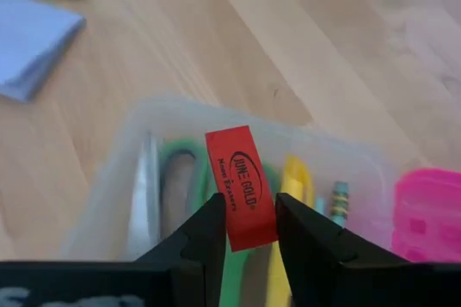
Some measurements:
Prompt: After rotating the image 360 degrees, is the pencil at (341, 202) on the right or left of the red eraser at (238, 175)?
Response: right

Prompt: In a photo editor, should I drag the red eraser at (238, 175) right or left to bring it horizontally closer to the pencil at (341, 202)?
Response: right

